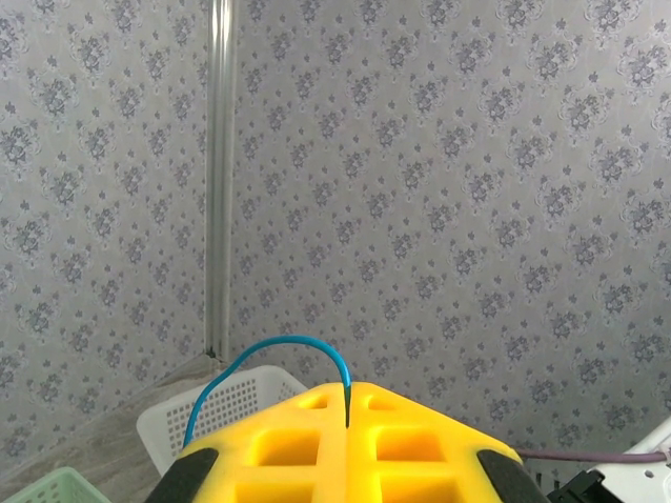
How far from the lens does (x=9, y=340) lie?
1.974 feet

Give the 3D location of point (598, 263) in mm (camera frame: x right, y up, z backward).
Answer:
(402, -18, -619)

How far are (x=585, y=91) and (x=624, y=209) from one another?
179 mm

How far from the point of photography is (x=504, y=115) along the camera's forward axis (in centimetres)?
62.7

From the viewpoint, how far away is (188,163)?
0.828 meters

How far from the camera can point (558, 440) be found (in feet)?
2.324

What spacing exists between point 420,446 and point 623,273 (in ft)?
2.228

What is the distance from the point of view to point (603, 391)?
0.658m

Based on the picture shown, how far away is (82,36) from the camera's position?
1.946 feet

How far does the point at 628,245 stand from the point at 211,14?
81.9 centimetres

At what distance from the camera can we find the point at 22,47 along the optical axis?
1.748 feet

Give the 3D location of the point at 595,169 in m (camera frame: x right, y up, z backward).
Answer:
(0.379, 0.119, -0.591)

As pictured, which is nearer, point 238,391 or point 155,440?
point 155,440

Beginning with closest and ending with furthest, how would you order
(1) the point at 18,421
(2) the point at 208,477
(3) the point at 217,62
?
(2) the point at 208,477 → (1) the point at 18,421 → (3) the point at 217,62

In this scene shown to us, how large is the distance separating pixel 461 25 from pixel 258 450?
0.700 meters

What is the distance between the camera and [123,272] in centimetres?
74.9

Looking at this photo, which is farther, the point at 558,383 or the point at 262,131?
the point at 262,131

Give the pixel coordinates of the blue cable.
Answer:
(283, 340)
